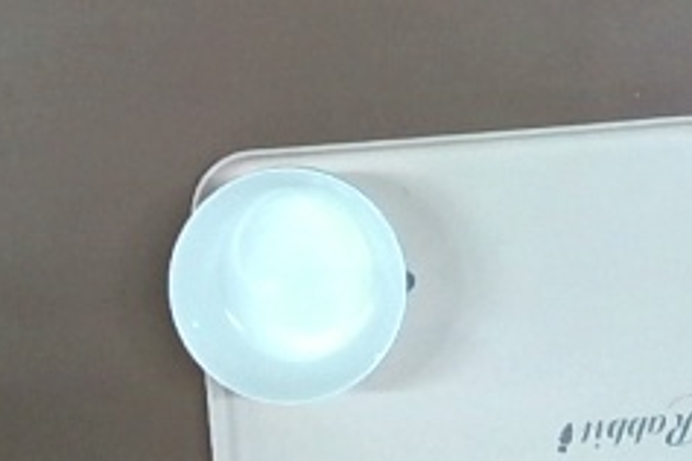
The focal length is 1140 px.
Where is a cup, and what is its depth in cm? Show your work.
Location: (284, 281)
Endpoints: (170, 285), (407, 285)
Span in pixels = 407 - 170 = 237 px
Physical span ≈ 11.9 cm
Depth = focal length × physical span / span in pixels = 1140 × 11.9 / 237 = 57.2 cm
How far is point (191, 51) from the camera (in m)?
0.619
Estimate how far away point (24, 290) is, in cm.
61.9
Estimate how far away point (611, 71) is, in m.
0.624
